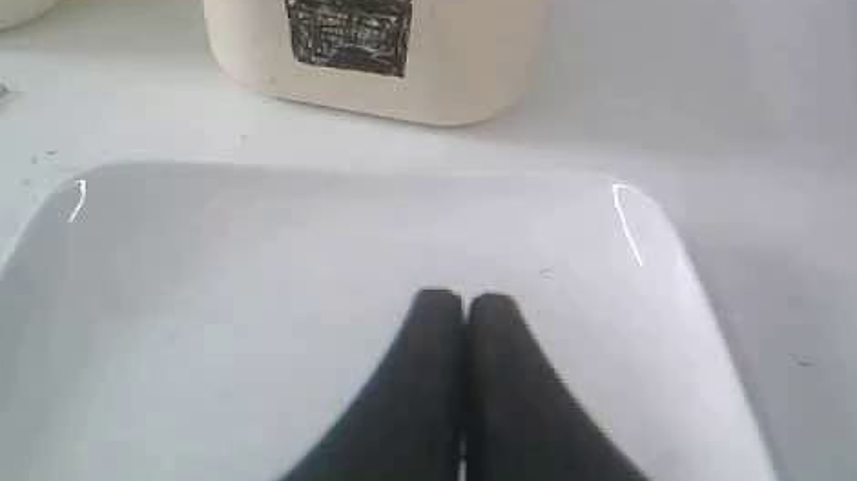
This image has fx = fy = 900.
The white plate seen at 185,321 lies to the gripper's left.
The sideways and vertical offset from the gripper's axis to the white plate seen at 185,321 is 9.8 centimeters left and 11.1 centimeters down.
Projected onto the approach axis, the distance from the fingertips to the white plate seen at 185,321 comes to 17.8 centimeters.
